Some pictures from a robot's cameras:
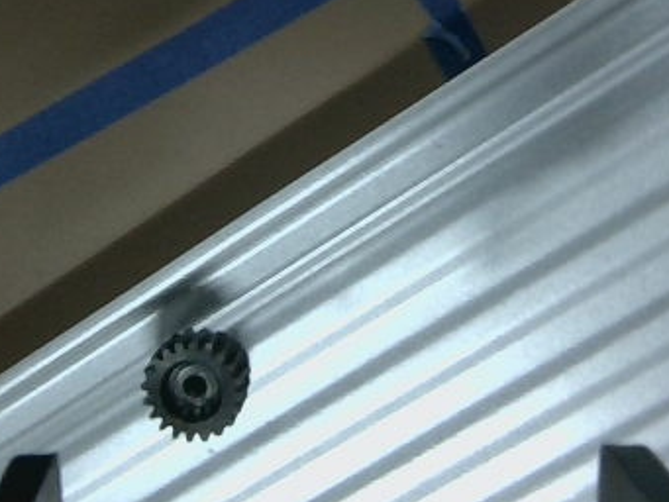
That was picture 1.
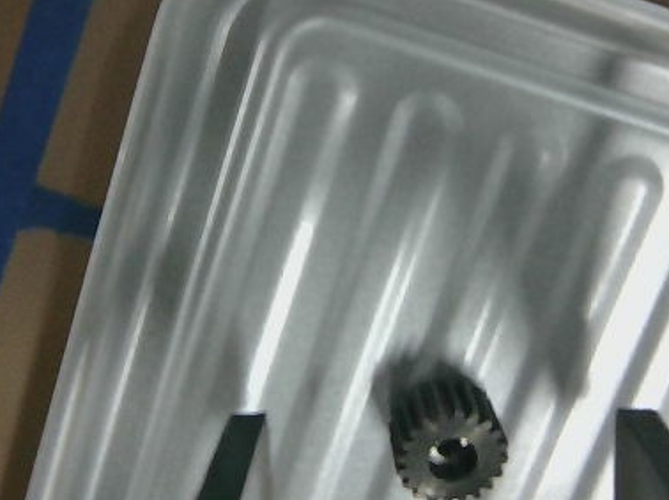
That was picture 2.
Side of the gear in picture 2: right.
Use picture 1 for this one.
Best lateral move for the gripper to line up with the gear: left.
